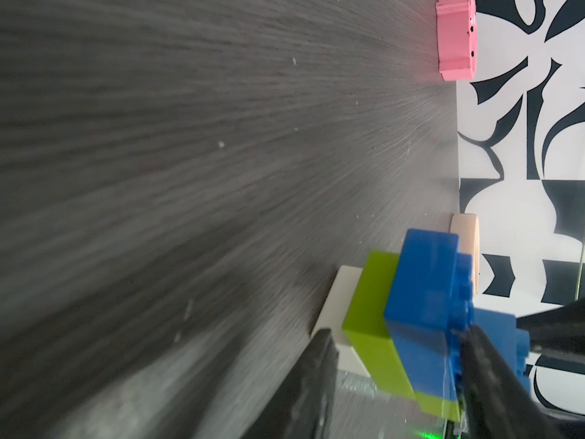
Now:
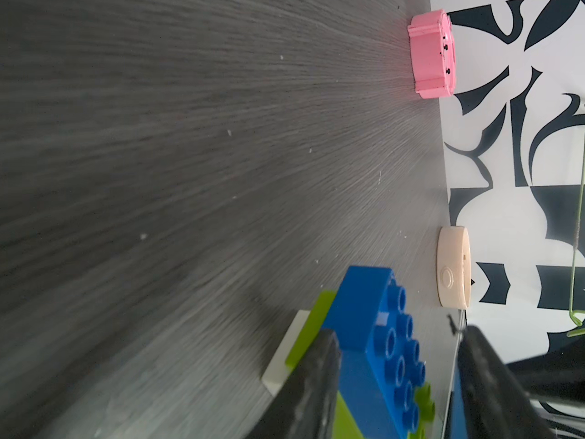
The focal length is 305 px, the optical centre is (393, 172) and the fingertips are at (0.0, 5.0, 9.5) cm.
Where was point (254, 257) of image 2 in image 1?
[309, 196]
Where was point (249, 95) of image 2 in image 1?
[311, 28]
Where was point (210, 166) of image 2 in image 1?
[278, 90]
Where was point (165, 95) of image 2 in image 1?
[244, 4]
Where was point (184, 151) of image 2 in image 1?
[257, 67]
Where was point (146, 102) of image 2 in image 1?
[228, 4]
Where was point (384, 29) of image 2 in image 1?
[417, 0]
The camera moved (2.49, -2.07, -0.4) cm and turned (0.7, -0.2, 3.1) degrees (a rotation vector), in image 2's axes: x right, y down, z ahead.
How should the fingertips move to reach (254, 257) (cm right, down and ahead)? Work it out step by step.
Match in image 1: (309, 196)
Lens distortion: small
With the camera's turn undone = (309, 196) rotated by (-0.7, 0.2, -3.1) degrees = (312, 204)
Disparity in x = 312 - 254 = 58 px
Pixels from centre = 312 - 393 = -81 px
Depth = (focal length · move right - pixels from centre · move ahead) / disparity = (305 · 2.49 - (-81) · (-0.4)) / 58 = (759.45 - 32.4) / 58 = 727.05 / 58 = 12.5 cm
Right of the camera ≈ -5.7 cm
Down from the camera ≈ 3.3 cm
From the fingertips = (right, down, depth) - fingertips = (-5.7, 3.3, 12.5) - (0.0, 5.0, 9.5) = (-5.7, -1.7, 3.0) cm
Would closing now pinch that exact spot? no
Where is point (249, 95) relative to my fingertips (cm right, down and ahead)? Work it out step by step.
Match in image 1: (311, 28)
Lens distortion: small
With the camera's turn undone = (311, 28) rotated by (-0.7, 0.2, -3.1) degrees = (305, 37)
Disparity in y = 37 - 95 = -58 px
Pixels from centre = 37 - 172 = -135 px
Depth = (focal length · move down - pixels from centre · move ahead) / disparity = (305 · (-2.07) - (-135) · (-0.4)) / (-58) = (-631.35 - 54) / (-58) = -685.35 / (-58) = 11.8 cm
Right of the camera ≈ -5.6 cm
Down from the camera ≈ -2.8 cm
From the fingertips = (right, down, depth) - fingertips = (-5.6, -2.8, 11.8) - (0.0, 5.0, 9.5) = (-5.6, -7.8, 2.3) cm
Would closing now pinch that exact spot? no
